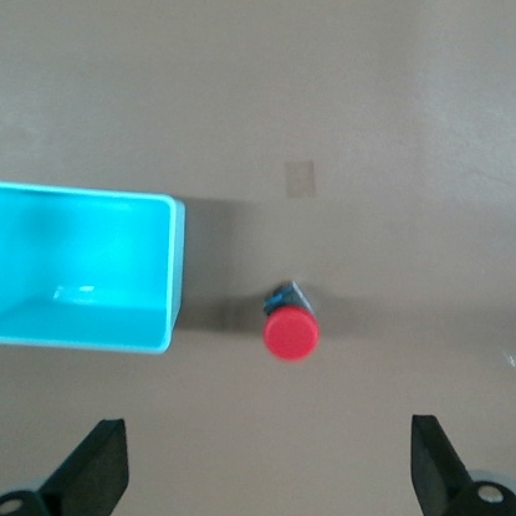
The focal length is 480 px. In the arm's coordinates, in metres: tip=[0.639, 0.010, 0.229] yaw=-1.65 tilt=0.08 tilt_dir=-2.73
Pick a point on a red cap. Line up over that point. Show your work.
Red cap: pixel (291, 333)
Where the gripper would land: (278, 275)
Error right in the image ≈ 0.009 m
Error up in the image ≈ -0.021 m
Image right, in the arm's axes = (cos(yaw), sin(yaw)) = (cos(-1.65), sin(-1.65)) = (-0.079, -0.997)
Image up, in the arm's axes = (-sin(yaw), cos(yaw)) = (0.997, -0.079)
Move = error right × image right + error up × image up = 0.009 × (-0.079, -0.997) + (-0.021) × (0.997, -0.079) = (-0.022, -0.007) m
Goal = tip + move = (0.639, 0.010) + (-0.022, -0.007) = (0.617, 0.003) m
Length of the move = √((-0.022)² + (-0.007)²) = 0.023 m
Lined up before moving (within 0.02 m)? 0.023 ≥ 0.02, so no
